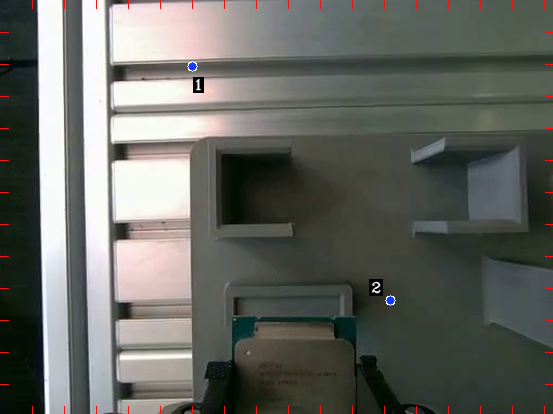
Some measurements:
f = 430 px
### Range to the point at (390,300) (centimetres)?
20.8 centimeters

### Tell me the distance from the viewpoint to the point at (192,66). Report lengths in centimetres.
21.8 centimeters

